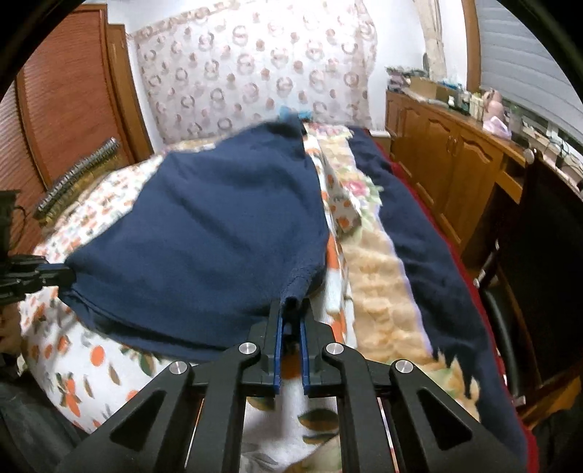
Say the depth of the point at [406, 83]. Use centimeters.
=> Close to 122.9 centimeters.
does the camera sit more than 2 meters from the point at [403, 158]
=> No
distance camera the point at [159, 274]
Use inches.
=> It's roughly 6.2 inches from the lens.
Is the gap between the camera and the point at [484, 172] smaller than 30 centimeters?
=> No
